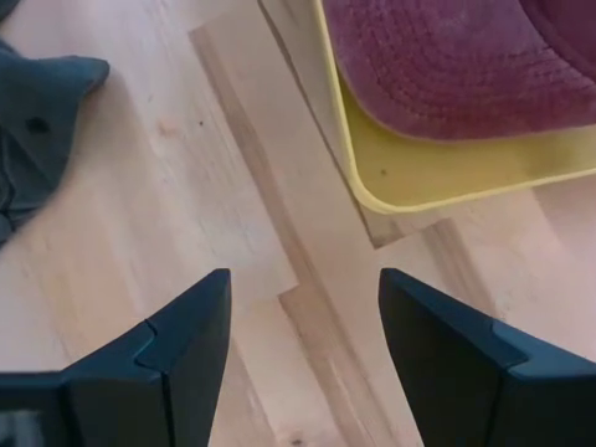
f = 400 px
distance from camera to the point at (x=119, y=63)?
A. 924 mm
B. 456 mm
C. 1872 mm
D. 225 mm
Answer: D.
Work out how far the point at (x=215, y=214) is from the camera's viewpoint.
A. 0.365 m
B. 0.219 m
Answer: B.
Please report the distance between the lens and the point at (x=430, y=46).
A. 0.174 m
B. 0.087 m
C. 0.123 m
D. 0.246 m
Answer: A.
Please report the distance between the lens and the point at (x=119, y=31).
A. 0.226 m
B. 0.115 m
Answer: A.
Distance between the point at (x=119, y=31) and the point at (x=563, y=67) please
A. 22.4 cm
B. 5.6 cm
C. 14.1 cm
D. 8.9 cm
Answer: A.
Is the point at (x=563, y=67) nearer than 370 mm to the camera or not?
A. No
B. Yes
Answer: B.
